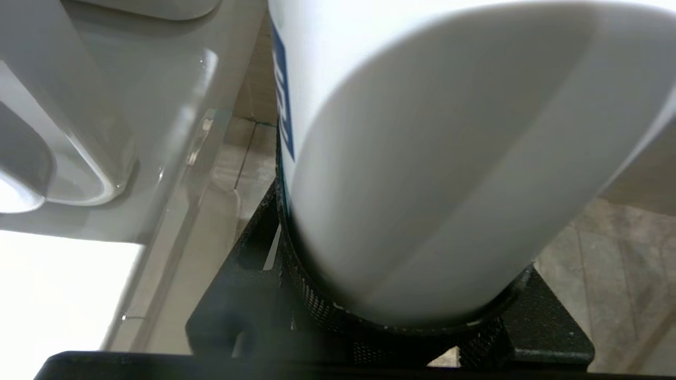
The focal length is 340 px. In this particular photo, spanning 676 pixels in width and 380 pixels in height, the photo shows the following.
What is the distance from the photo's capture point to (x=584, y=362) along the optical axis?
67 mm

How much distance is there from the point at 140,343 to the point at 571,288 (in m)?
0.66

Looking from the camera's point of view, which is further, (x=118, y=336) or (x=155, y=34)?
(x=155, y=34)

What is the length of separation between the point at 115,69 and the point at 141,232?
70 mm

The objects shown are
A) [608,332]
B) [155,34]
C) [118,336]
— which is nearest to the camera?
[118,336]

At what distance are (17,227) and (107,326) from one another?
0.05 metres

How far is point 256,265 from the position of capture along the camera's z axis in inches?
3.28

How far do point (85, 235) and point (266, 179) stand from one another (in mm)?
490

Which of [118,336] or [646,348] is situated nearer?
[118,336]

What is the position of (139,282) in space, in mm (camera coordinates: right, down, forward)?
(-74, 36, 126)

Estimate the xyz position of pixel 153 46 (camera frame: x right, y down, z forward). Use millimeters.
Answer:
(-80, -61, 147)

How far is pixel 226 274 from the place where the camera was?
78 millimetres

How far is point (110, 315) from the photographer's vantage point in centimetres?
12.1

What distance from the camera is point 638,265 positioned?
615 mm

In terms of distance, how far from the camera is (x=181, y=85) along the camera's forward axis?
145 mm

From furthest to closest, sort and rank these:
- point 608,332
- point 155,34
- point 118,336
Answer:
point 608,332 > point 155,34 > point 118,336

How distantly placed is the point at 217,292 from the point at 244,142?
59.1 centimetres

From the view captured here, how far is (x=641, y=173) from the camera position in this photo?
22.62 inches

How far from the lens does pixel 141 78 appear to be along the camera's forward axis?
143mm

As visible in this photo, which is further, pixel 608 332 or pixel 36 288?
pixel 608 332

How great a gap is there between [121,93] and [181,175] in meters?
0.04

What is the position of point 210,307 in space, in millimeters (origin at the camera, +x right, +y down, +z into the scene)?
(-26, 25, 70)

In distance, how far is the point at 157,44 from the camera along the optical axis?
0.483 ft
